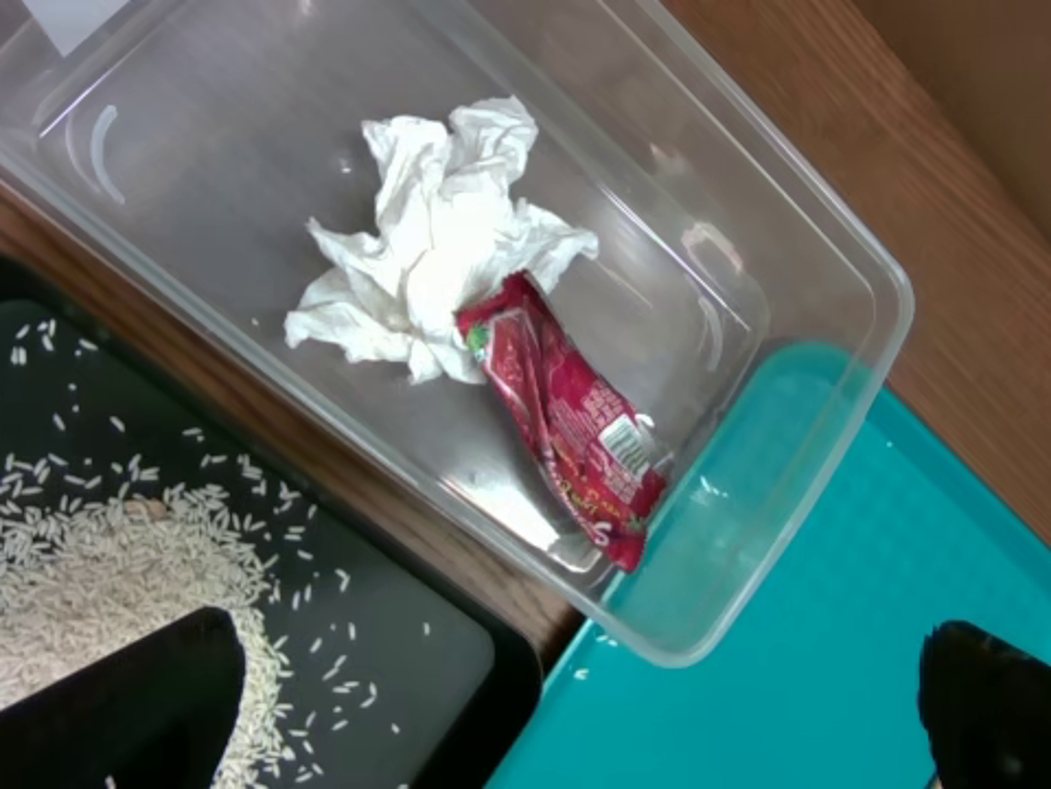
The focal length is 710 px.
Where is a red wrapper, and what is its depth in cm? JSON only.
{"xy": [585, 435], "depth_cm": 31.8}
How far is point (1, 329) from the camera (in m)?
0.264
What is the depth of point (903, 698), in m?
0.405
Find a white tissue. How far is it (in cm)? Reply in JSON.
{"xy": [458, 237], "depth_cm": 27.5}
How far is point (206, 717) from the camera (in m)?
0.087
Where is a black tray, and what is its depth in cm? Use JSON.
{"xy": [458, 678], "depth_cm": 31.7}
